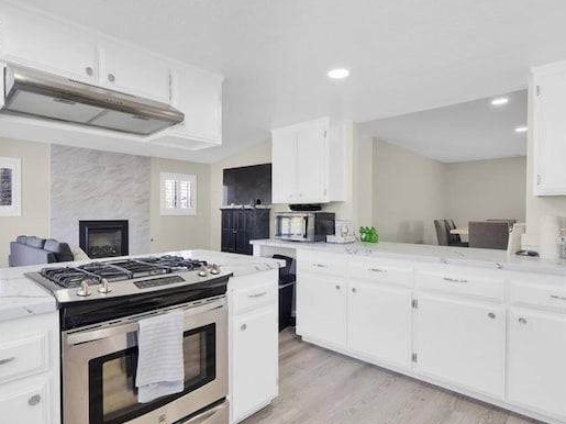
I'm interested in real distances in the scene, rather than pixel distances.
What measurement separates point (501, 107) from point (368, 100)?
1963 millimetres

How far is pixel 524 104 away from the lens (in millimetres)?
3952

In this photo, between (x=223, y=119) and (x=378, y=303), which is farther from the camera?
(x=223, y=119)

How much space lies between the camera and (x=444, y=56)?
2.28m

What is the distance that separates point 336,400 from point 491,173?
7982 mm

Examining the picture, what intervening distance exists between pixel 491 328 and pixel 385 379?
837mm

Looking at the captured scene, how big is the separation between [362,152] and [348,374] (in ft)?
10.4

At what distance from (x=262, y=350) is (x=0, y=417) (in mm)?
1268

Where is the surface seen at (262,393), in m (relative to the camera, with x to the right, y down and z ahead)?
(-0.13, 1.10, 2.03)

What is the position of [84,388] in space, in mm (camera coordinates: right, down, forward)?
(-781, 691, 1264)

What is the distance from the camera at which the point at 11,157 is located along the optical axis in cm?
439

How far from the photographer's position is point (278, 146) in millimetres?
4026

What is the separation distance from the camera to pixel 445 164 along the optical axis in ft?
29.5

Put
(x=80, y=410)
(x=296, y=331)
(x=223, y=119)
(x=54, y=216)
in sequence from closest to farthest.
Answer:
(x=80, y=410), (x=296, y=331), (x=223, y=119), (x=54, y=216)

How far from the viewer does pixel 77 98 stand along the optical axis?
1.54 metres

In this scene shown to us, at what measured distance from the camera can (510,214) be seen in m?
8.22

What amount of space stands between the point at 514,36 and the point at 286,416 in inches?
102

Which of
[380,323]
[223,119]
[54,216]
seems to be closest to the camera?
[380,323]

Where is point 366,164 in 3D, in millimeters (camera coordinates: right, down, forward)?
(1126, -655, 4759)

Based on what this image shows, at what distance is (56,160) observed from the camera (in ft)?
15.7

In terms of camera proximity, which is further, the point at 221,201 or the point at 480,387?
the point at 221,201

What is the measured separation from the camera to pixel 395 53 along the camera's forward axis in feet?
7.36

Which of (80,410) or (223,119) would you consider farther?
(223,119)
